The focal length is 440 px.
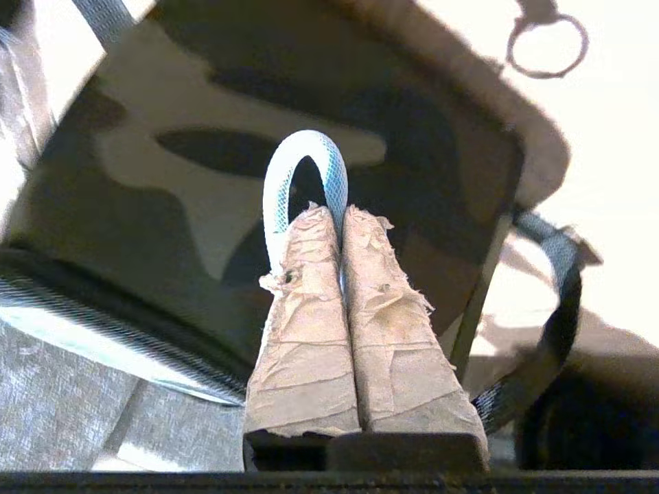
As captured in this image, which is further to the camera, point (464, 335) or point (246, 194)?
point (464, 335)

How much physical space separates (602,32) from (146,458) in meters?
0.745

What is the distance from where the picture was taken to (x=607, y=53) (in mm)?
188

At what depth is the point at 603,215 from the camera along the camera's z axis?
0.265m

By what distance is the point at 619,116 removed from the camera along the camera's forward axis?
0.209 meters

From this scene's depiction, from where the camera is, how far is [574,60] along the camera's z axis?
19.5 cm

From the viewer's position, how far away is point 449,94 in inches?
8.60

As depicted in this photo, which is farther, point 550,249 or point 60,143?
point 550,249

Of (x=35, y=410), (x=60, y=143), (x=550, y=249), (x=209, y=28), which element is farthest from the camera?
(x=35, y=410)

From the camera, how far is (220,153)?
0.162 meters

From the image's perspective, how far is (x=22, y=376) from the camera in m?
0.606

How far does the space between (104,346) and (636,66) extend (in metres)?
0.228

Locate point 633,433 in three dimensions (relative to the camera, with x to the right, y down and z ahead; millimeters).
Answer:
(255, 157, 391)

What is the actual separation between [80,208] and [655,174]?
0.258 metres

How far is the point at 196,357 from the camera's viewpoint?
14.2 centimetres

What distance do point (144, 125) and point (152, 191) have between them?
0.088ft

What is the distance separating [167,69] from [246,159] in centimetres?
4.8

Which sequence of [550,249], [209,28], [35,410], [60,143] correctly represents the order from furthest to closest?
1. [35,410]
2. [550,249]
3. [209,28]
4. [60,143]

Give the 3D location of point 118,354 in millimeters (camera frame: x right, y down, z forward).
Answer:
(-70, 35, 142)

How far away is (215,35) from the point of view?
7.11 inches

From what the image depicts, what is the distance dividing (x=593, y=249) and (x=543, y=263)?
0.134 ft

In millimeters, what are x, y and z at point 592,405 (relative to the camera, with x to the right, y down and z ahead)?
(234, 142, 414)
